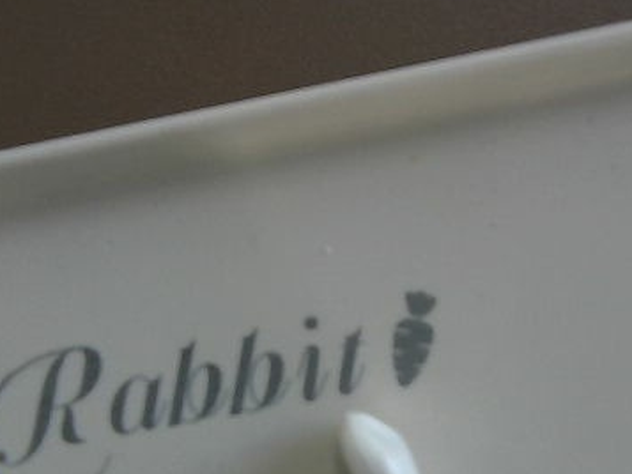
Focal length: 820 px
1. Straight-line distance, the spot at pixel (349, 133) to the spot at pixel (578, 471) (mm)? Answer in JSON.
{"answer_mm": 73}
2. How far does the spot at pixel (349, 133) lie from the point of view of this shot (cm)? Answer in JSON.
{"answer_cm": 14.3}
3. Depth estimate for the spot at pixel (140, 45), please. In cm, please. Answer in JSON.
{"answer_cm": 14.8}
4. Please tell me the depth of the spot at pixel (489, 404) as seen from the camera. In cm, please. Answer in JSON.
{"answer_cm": 14.5}
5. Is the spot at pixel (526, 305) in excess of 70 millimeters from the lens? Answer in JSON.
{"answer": true}
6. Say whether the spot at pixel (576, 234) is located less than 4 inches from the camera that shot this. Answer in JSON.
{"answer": false}
